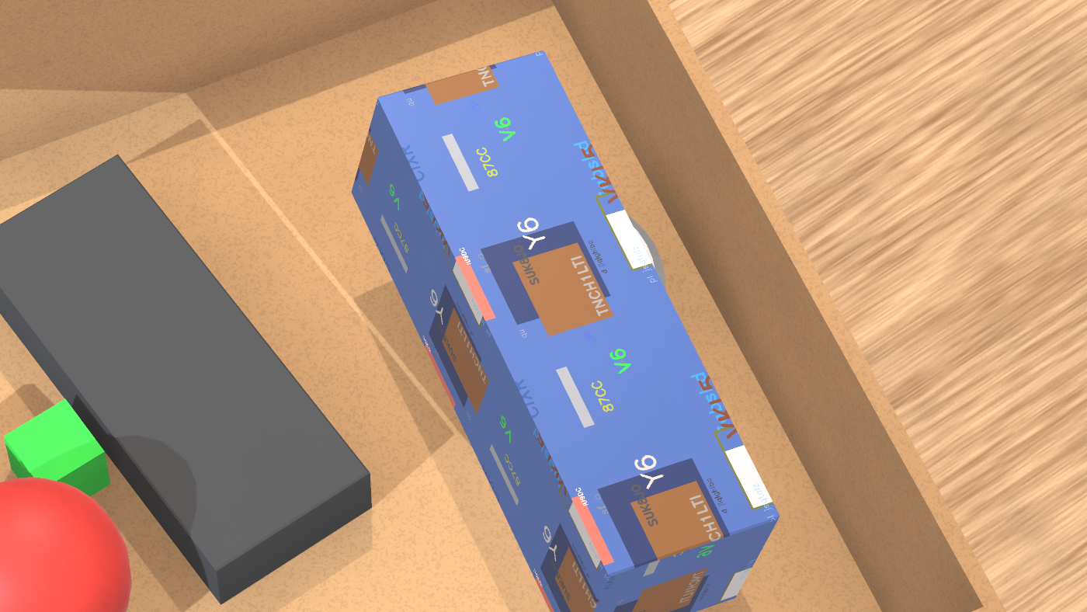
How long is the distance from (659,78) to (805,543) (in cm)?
19.2

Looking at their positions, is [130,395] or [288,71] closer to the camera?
[130,395]

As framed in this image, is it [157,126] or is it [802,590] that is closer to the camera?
[802,590]

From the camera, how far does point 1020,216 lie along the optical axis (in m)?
1.591

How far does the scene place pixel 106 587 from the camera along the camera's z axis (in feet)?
4.707

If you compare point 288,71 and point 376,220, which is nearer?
point 376,220

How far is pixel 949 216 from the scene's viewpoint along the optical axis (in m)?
1.590

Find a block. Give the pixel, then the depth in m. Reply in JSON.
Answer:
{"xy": [58, 450], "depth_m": 1.496}

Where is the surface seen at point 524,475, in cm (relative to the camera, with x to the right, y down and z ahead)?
(-0.7, 6.3, 143.7)

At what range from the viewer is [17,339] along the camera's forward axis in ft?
5.091

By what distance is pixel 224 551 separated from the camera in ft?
4.829

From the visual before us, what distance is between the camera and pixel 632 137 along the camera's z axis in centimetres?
159.2

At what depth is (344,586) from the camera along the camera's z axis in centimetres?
150.1

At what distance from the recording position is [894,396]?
5.082ft

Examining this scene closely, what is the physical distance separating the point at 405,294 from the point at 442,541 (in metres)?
0.098

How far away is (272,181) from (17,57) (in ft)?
0.400

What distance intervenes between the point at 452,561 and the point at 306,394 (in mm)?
87

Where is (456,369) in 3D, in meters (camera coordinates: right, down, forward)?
(-0.033, 0.024, 1.474)
